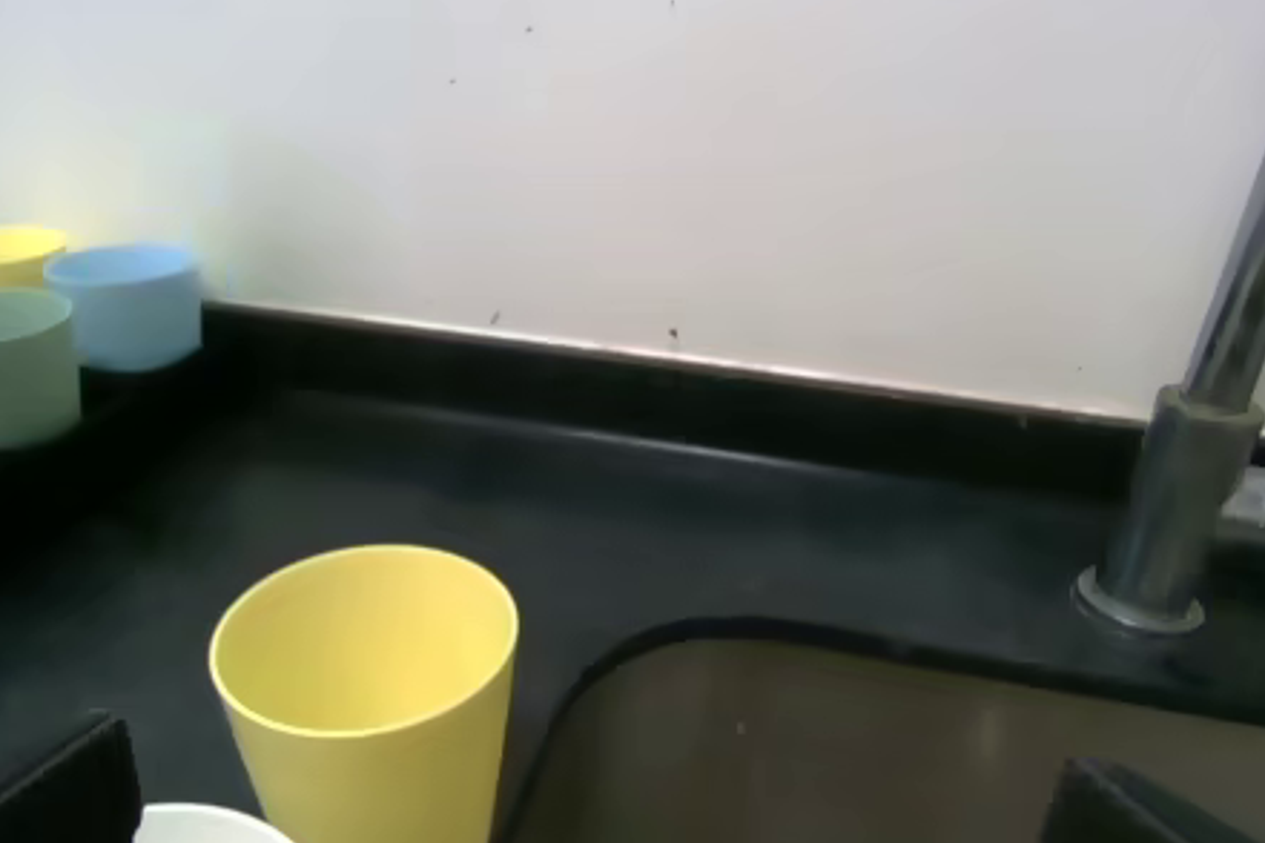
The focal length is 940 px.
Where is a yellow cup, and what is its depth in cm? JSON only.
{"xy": [368, 643], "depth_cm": 28.4}
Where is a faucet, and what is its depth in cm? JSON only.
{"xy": [1203, 500], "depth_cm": 35.3}
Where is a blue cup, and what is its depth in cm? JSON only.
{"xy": [124, 285], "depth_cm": 47.4}
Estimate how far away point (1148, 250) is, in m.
0.43
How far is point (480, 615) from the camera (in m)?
0.27
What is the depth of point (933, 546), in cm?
43.1
